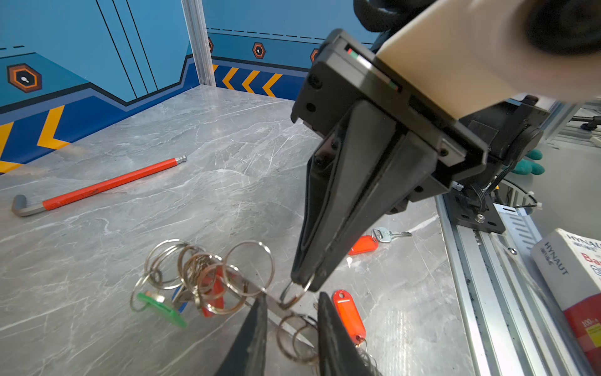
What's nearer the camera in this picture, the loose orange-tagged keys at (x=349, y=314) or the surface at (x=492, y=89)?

surface at (x=492, y=89)

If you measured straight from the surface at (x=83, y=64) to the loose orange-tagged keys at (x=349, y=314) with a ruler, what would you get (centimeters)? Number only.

68

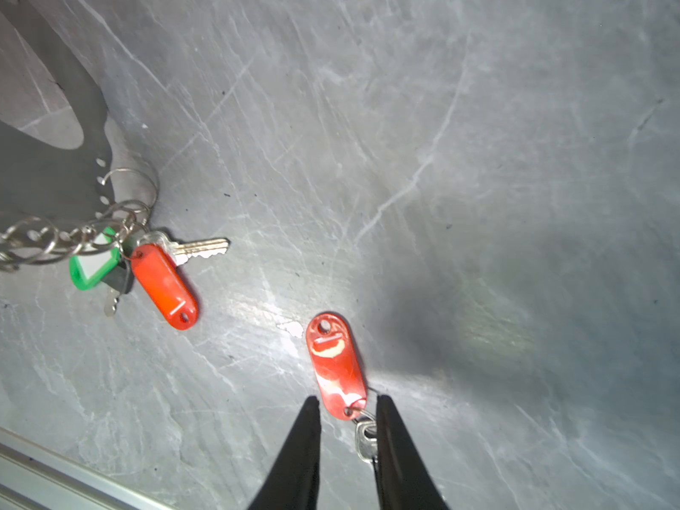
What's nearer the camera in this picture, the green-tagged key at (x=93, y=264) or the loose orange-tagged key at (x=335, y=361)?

loose orange-tagged key

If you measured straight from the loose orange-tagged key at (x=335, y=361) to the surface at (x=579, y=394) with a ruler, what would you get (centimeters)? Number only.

11

